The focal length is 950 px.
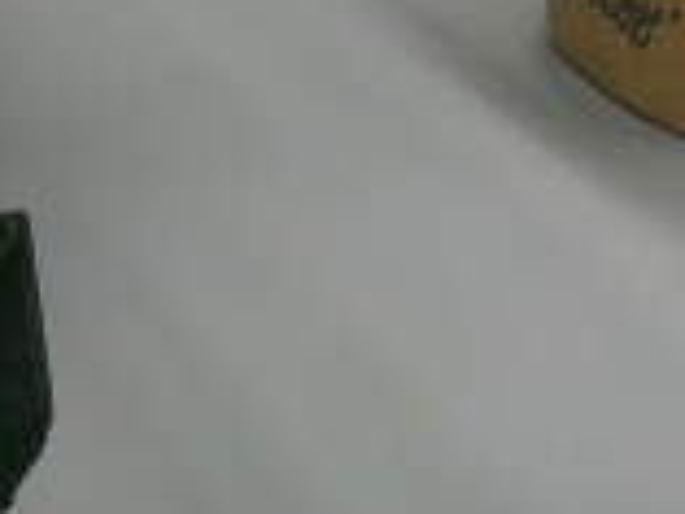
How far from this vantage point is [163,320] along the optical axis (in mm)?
224

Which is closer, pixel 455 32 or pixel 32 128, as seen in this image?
pixel 32 128

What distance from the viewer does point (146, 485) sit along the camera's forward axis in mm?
195

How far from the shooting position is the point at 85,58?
0.972ft

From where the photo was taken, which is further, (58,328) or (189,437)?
(58,328)

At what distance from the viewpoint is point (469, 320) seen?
0.723 ft

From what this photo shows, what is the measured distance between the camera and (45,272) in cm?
23.5

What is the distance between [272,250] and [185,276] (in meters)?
0.022

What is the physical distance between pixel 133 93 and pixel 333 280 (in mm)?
96

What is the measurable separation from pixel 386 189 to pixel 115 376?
0.084 metres

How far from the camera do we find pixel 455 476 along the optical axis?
193 millimetres

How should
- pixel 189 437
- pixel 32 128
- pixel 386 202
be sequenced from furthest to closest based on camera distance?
pixel 32 128 > pixel 386 202 > pixel 189 437

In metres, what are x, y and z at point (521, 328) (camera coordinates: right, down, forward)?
(0.041, 0.016, 0.218)

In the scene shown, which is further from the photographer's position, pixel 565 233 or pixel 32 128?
pixel 32 128

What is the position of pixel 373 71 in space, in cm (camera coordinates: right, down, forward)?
(1.0, -5.7, 28.9)

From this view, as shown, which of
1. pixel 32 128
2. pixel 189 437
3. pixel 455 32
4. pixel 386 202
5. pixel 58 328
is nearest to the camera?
pixel 189 437

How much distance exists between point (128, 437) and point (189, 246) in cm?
5.5

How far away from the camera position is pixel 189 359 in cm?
21.6

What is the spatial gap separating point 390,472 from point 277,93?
0.426 ft

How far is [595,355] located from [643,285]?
0.084 ft

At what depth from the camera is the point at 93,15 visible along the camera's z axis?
0.313m

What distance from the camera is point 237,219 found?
0.245 metres

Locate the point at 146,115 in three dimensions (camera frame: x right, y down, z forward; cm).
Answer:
(-5.6, -4.1, 27.6)
